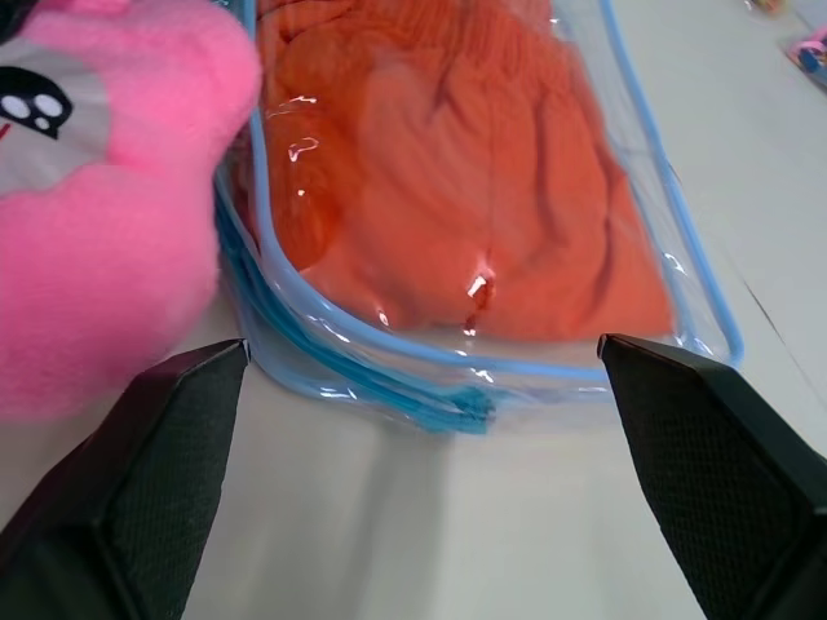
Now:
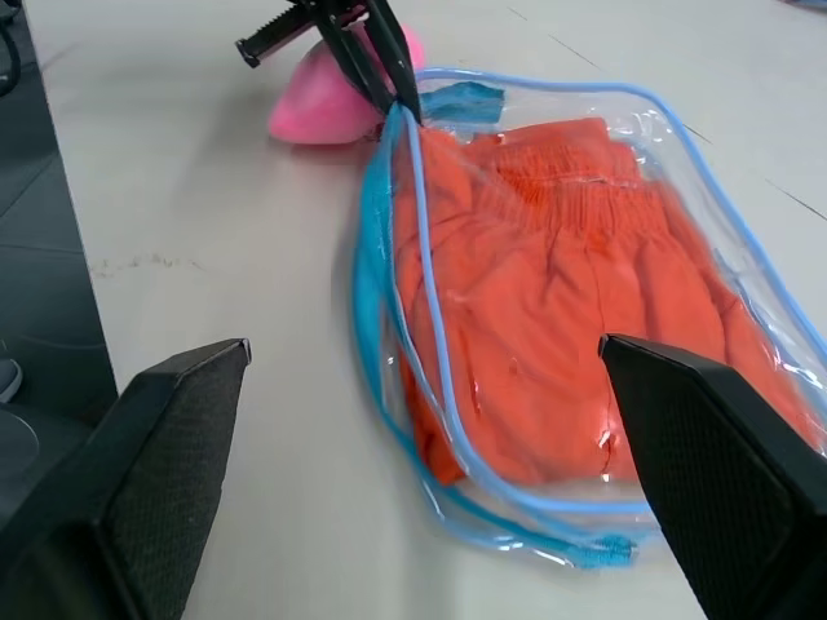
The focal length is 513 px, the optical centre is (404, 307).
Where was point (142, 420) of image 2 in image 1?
on the gripper
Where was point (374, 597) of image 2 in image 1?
out of view
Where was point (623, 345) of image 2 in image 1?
on the gripper
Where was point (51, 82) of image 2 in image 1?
out of view
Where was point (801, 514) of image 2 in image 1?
on the gripper
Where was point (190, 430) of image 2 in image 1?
on the gripper
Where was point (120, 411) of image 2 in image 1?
on the gripper
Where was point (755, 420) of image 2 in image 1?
on the gripper
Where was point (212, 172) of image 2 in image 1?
out of view
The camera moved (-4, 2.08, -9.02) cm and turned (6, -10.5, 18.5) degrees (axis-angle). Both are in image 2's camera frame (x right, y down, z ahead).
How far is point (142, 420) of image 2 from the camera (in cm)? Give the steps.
In image 1: it moves with the camera, so can't triangulate
Estimated depth ≈ 6.5 cm
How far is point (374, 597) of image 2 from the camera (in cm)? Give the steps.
In image 1: out of view, so can't triangulate
Estimated depth ≈ 17.0 cm
